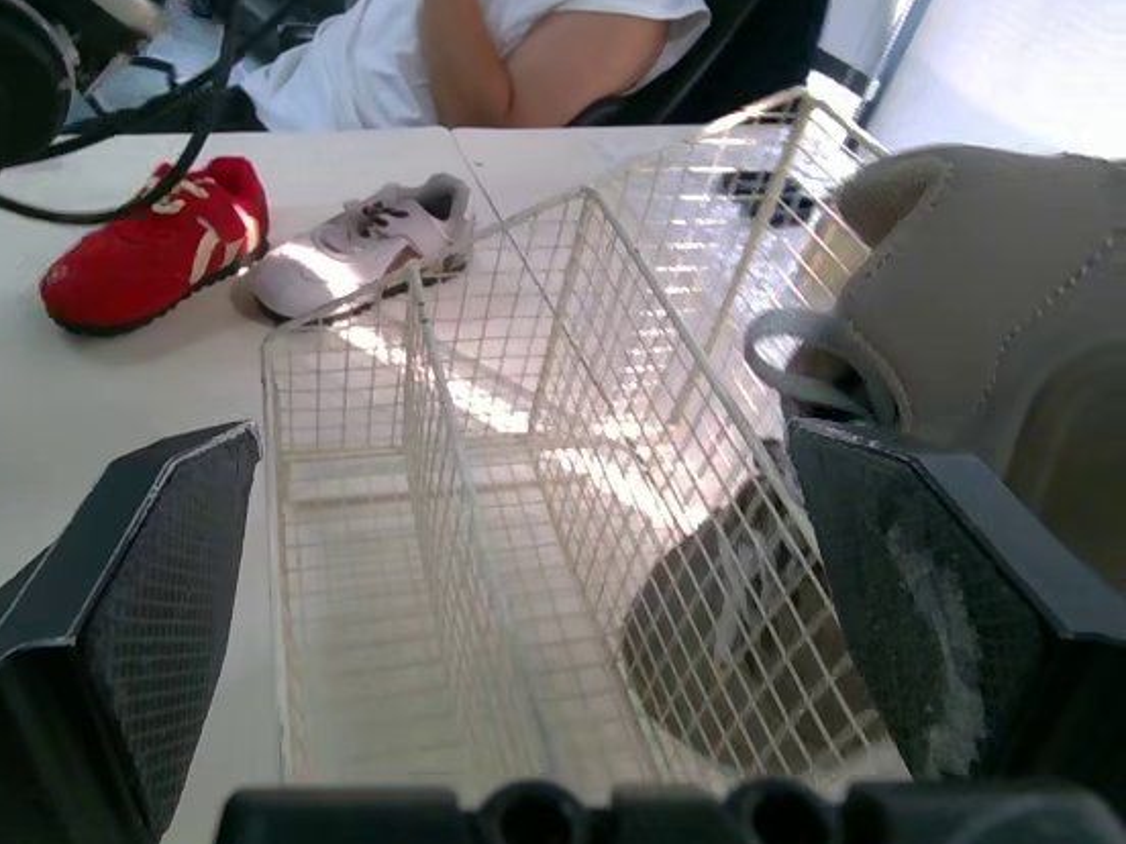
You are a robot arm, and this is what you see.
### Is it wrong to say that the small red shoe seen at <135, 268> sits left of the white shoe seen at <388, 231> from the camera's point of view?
no

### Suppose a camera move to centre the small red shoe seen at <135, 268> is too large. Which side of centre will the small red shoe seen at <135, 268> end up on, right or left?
right

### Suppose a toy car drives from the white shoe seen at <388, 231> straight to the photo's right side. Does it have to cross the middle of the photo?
yes

